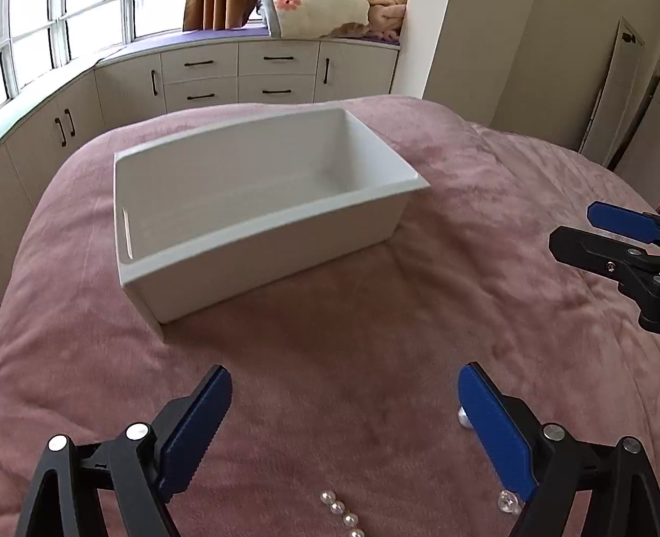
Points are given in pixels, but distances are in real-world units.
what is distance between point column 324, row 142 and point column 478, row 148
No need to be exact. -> 26 cm
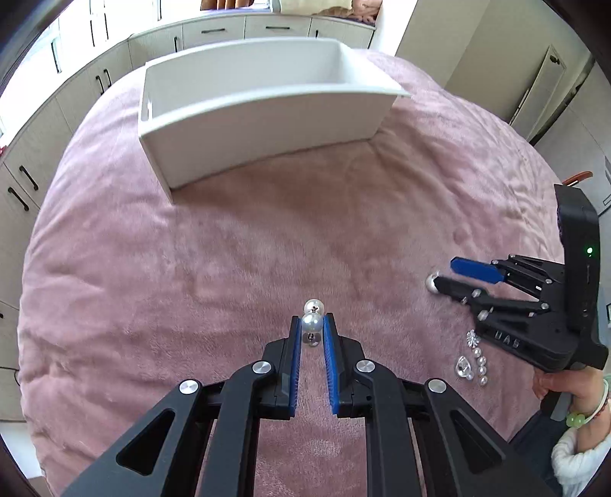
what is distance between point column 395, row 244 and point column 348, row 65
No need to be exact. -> 28 cm
